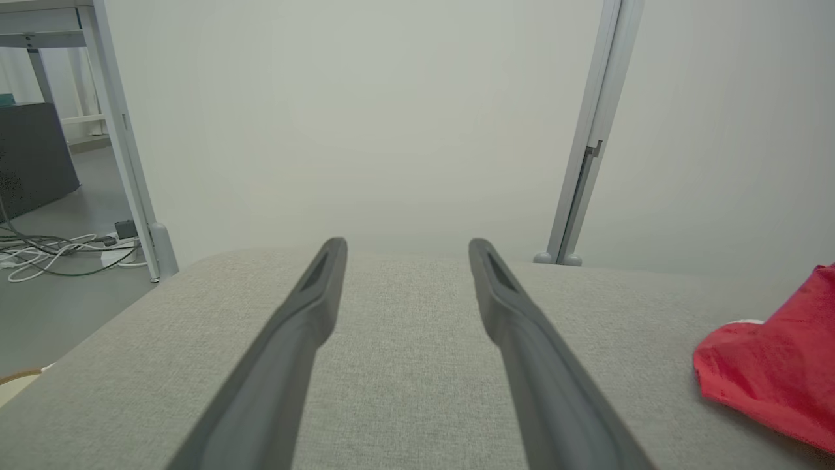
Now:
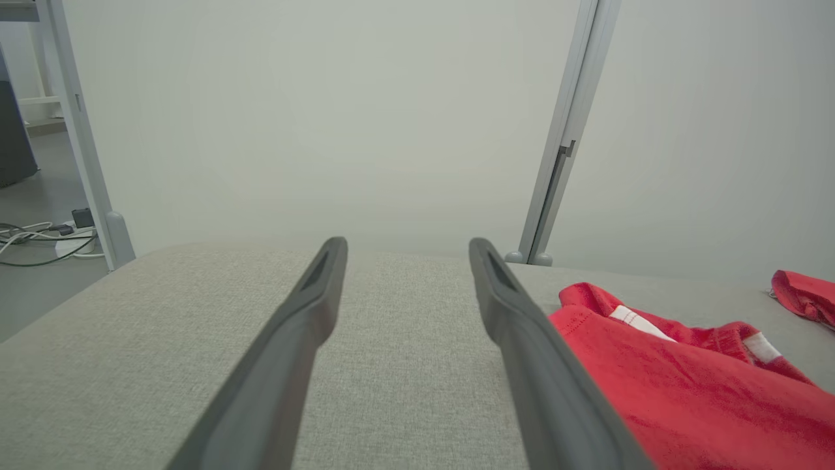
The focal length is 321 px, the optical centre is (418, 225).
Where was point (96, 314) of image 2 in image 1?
[163, 317]
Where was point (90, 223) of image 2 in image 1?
[132, 234]
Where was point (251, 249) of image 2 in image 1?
[294, 255]
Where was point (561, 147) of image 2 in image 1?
[588, 148]
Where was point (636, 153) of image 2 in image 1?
[665, 151]
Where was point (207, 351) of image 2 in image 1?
hidden
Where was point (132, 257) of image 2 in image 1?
[175, 266]
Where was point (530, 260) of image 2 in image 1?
[558, 260]
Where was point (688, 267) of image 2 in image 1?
[722, 265]
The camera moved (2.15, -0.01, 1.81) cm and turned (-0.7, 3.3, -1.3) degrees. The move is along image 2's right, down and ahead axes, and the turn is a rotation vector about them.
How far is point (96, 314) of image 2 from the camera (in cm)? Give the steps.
In image 1: (163, 317)
Lens distortion: too large to triangulate
Depth ≈ 29.3 cm
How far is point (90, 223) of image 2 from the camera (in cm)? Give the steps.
In image 1: (132, 234)
Lens distortion: too large to triangulate
Depth ≈ 109.4 cm
